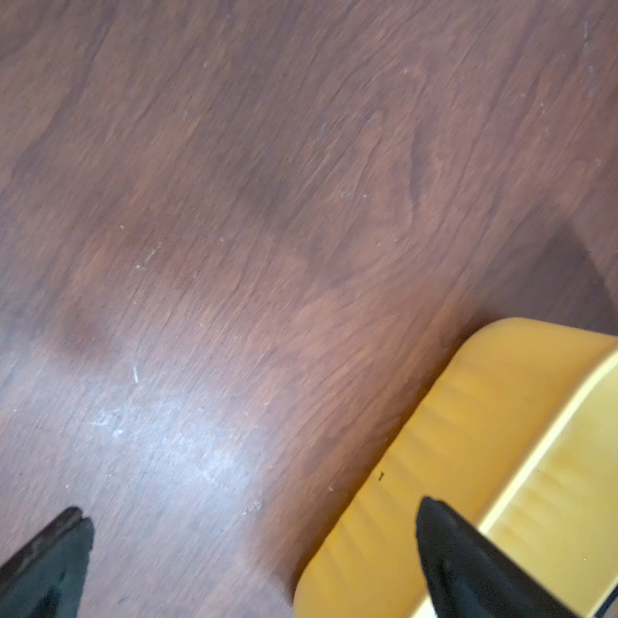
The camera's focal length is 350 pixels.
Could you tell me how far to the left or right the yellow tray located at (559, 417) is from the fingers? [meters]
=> Right: 0.128 meters
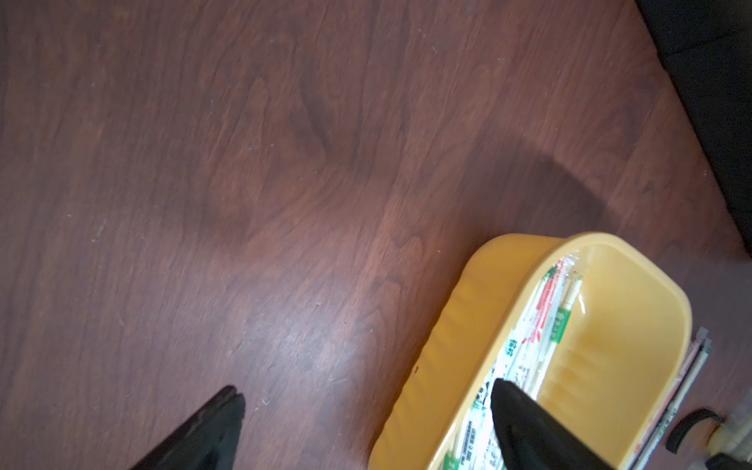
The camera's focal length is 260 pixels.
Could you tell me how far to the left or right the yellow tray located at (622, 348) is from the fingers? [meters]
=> Right: 0.195 meters
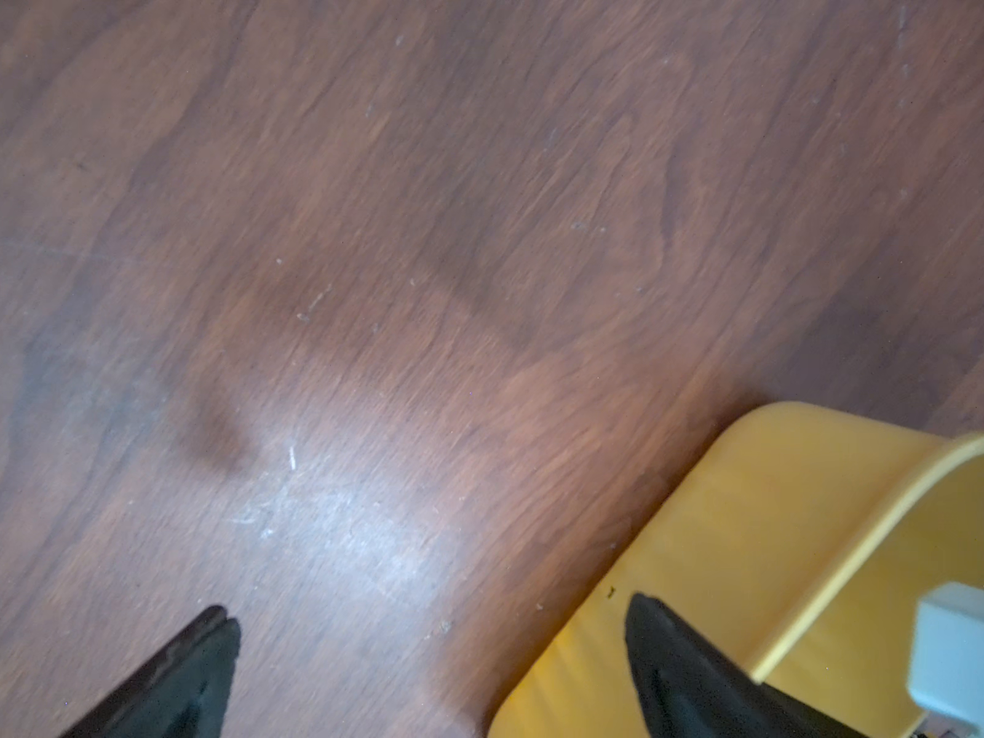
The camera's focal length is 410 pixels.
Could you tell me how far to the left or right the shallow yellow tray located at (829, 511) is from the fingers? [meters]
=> Right: 0.123 meters
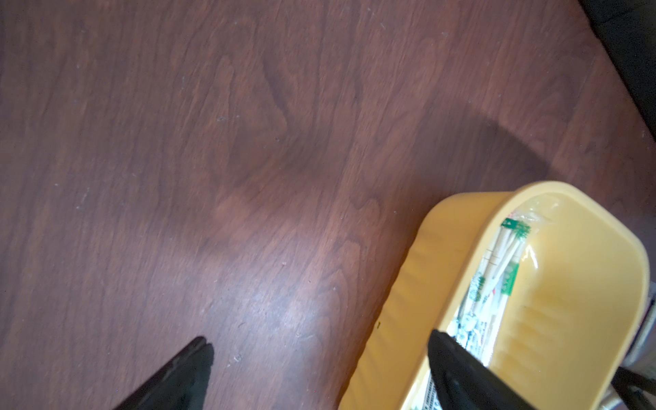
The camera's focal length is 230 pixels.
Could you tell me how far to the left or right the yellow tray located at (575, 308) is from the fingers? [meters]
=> Right: 0.201 meters
